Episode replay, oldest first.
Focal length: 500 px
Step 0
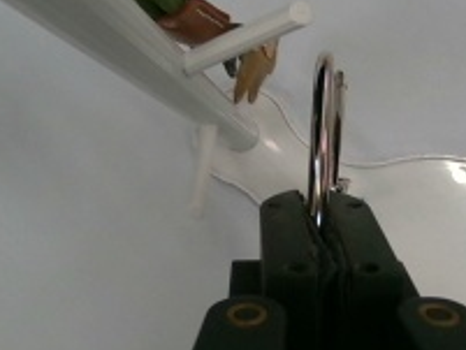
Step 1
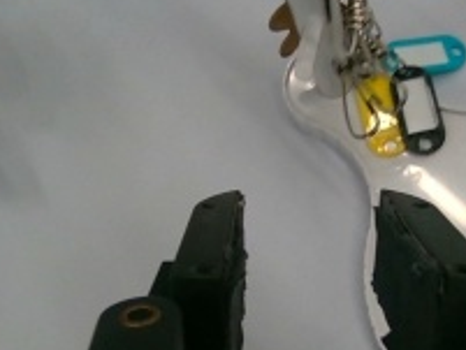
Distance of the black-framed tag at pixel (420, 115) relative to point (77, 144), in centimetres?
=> 21.2 cm
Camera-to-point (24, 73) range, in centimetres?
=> 36.8 cm
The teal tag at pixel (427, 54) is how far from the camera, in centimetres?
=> 27.1 cm
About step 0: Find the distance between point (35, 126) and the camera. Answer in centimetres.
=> 34.6 cm
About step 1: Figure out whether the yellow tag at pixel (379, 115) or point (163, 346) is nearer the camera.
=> point (163, 346)
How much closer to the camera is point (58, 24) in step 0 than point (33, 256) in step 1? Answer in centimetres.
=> 19.6 cm
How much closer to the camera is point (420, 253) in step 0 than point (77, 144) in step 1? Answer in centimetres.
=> 7.0 cm
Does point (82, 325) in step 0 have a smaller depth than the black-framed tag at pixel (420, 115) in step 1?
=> no
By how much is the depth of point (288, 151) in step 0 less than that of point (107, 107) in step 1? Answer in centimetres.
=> 4.7 cm
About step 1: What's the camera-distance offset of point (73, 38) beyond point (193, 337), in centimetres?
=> 28.6 cm
